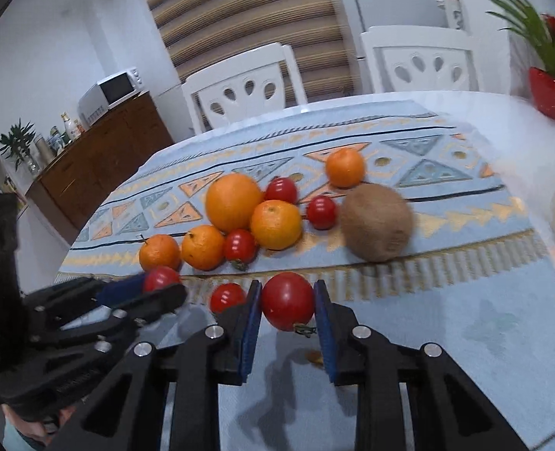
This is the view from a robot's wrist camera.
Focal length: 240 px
The kiwi at <377, 227> appears at a camera distance of 13.9 cm.
The kiwi at <377, 227> lies at a distance from pixel <263, 389> of about 12.6 cm.
Pixel <249, 318> lies at a distance from pixel <282, 238> of about 10.3 cm.
Looking through the camera, pixel <263, 389> is about 12.5 cm away.
As far as I can tell, pixel <249, 318> is 9.1 cm from the camera.
The distance from the camera to pixel <282, 238> is 19.0 cm.
